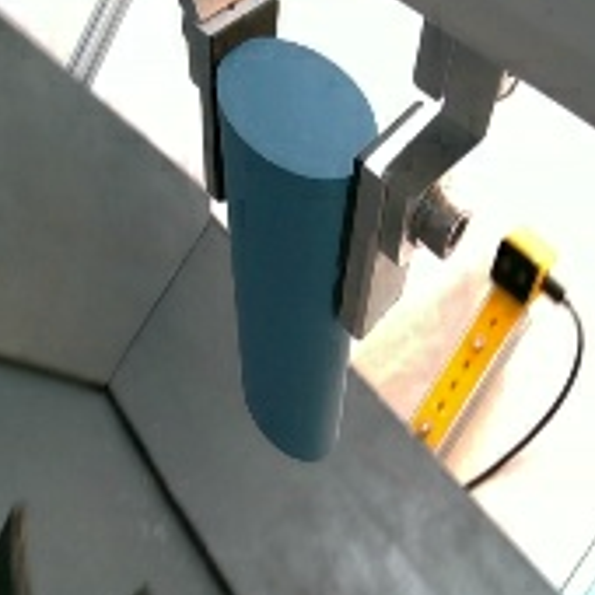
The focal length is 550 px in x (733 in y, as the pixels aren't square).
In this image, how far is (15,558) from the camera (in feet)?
0.609

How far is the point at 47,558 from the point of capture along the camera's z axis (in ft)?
0.977

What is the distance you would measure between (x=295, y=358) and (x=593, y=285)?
1.647 feet

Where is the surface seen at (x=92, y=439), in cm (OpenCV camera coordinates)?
(-16.5, 8.6, 42.7)

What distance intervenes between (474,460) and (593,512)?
0.111 metres

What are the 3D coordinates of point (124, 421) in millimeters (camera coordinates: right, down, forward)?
(-158, 85, 486)

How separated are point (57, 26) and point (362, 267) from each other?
1.025m

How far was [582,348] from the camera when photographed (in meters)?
0.508

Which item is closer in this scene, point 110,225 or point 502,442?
point 110,225

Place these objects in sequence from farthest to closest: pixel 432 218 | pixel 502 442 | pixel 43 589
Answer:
pixel 502 442, pixel 43 589, pixel 432 218

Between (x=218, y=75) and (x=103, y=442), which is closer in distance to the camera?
(x=218, y=75)

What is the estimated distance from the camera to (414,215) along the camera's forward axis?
10.9cm

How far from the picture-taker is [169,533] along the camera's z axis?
1.340ft

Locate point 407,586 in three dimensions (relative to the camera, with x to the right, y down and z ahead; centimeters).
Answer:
(8.3, 16.4, 41.0)

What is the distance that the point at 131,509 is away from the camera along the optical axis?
0.396 meters

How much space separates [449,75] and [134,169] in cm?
49.1

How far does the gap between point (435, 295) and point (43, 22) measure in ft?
2.540

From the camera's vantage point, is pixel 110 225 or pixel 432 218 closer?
pixel 432 218

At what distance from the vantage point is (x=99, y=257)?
1.631 ft

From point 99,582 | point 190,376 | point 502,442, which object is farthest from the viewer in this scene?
point 502,442

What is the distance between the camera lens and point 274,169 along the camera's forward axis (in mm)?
114

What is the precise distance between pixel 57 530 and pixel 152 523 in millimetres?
91

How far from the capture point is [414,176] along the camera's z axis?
105 millimetres
